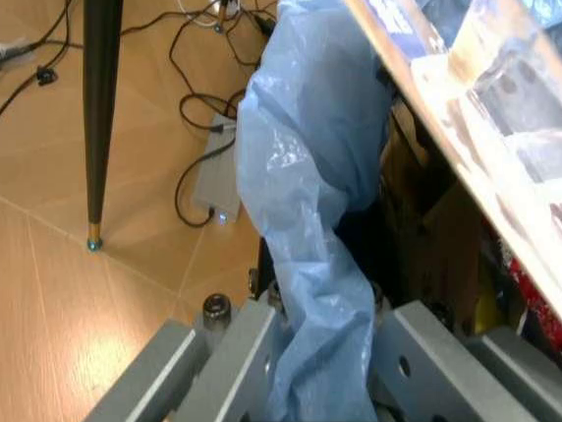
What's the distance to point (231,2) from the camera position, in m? About 1.167 m
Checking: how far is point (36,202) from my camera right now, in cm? About 78.2 cm
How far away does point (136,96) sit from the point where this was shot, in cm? About 98.8 cm
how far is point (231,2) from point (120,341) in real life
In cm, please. About 93.1 cm
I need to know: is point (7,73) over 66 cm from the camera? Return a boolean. True
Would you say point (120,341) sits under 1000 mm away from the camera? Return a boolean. True
